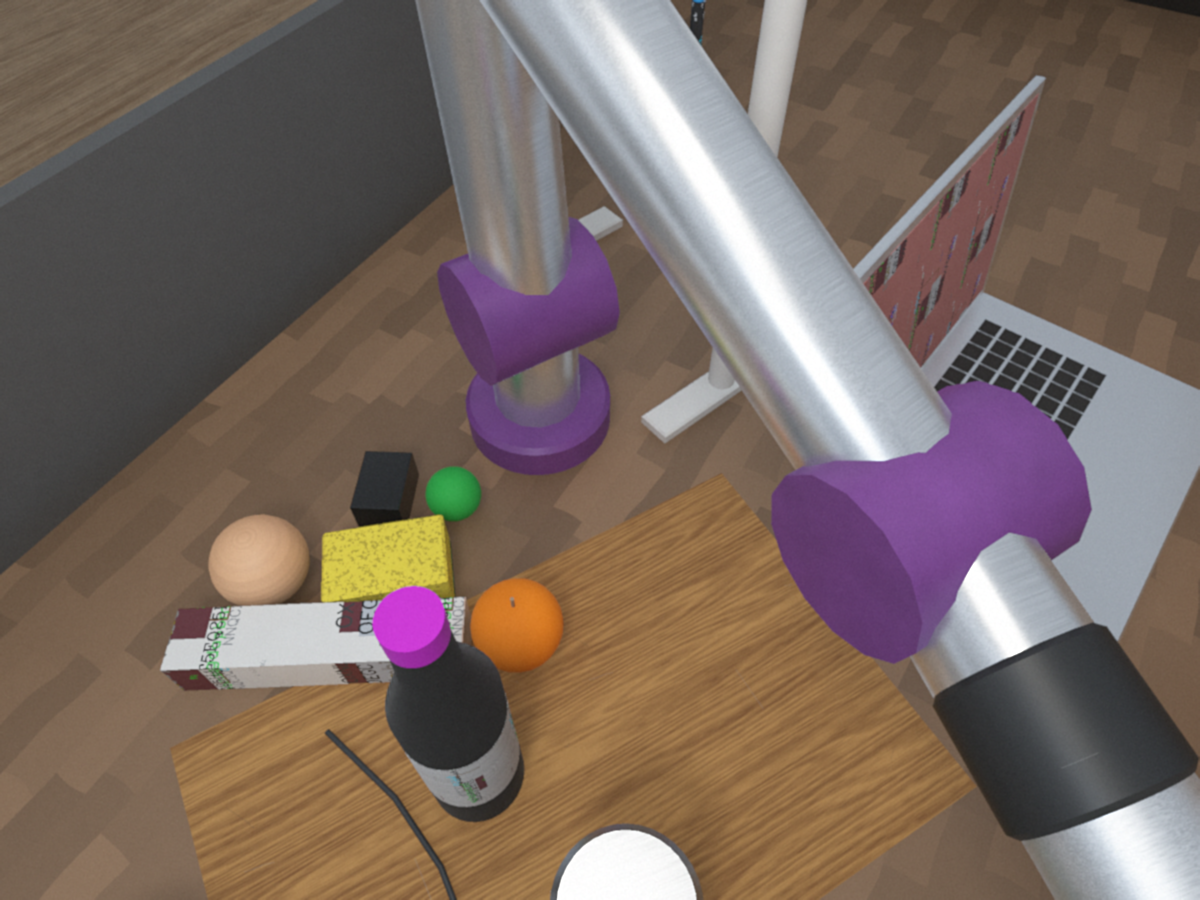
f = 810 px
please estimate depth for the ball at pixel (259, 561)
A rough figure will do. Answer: 0.55 metres.
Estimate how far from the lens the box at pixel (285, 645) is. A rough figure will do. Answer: 0.54 metres.
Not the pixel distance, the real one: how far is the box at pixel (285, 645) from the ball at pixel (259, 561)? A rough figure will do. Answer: 0.06 metres.
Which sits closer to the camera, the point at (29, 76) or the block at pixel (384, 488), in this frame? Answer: The block at pixel (384, 488).
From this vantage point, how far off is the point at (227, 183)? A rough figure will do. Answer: 0.70 metres.
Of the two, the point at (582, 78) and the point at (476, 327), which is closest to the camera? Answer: The point at (582, 78).
